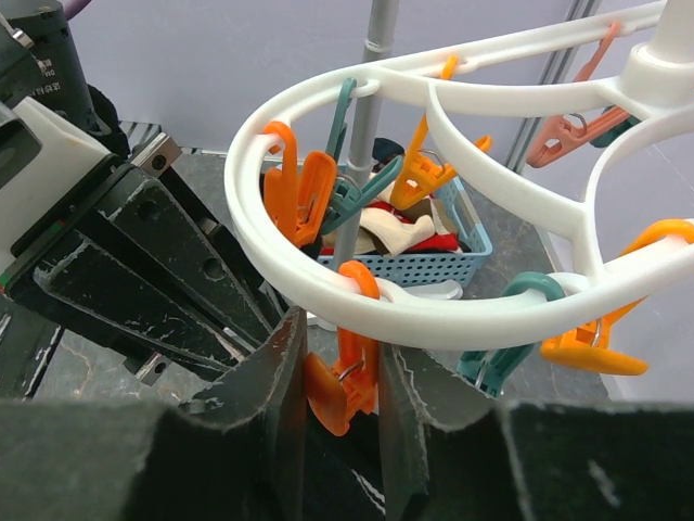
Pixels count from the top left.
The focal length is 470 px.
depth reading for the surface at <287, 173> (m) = 0.164
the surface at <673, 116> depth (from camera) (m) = 0.153
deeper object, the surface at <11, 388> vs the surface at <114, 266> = surface at <11, 388>
